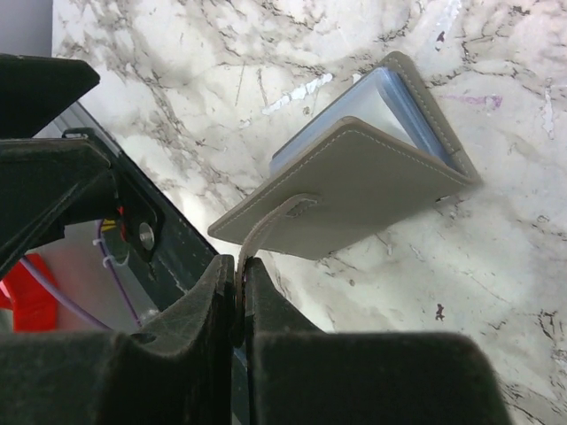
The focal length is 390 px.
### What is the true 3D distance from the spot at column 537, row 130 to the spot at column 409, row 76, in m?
The direct distance between the spot at column 537, row 130 and the spot at column 409, row 76 works out to 0.059 m.

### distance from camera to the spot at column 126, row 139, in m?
The spot at column 126, row 139 appears at a camera distance of 0.413 m.

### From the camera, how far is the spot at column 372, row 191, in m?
The camera sees the spot at column 372, row 191 at a depth of 0.171 m.

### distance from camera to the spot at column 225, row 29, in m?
Along the camera's viewing axis, the spot at column 225, row 29 is 0.277 m out.

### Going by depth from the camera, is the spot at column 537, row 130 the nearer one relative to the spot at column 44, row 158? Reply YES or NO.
NO

